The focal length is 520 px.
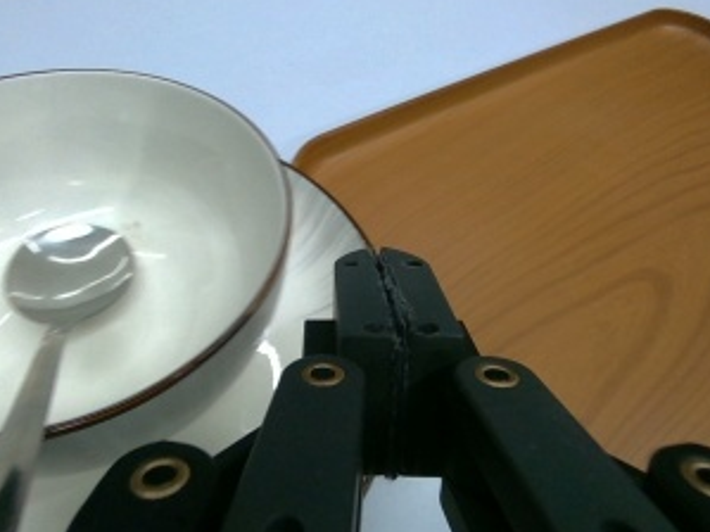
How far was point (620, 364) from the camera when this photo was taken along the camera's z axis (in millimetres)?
203

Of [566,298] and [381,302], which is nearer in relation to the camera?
[381,302]

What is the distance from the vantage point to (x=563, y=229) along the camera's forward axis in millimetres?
246

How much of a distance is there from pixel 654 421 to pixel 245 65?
269mm

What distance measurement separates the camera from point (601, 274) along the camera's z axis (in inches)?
9.10

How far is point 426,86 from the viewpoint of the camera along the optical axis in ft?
1.024

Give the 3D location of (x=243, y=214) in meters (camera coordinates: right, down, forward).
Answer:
(-0.033, -0.015, 0.149)

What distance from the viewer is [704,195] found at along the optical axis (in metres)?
0.278

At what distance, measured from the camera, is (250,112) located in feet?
0.898

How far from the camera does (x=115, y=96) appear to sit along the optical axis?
6.11 inches

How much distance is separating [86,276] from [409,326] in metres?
0.113

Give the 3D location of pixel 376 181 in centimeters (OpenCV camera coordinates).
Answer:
(1.0, -4.1, 24.8)

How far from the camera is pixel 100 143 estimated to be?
15.9cm

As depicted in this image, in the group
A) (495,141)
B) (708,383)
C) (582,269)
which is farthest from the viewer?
(495,141)

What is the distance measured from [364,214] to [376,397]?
0.521ft

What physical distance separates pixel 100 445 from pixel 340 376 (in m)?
0.059

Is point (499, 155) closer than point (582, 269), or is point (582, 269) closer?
point (582, 269)
